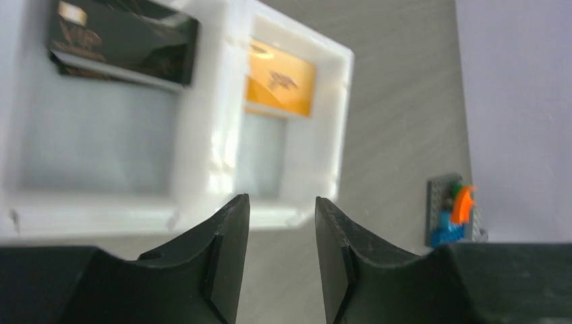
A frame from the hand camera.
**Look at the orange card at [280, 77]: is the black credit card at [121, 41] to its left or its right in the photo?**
left

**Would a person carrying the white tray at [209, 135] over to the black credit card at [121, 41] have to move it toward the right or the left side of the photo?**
left

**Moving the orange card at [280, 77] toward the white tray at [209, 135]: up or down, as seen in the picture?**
down

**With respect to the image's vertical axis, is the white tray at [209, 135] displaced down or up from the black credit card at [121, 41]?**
down

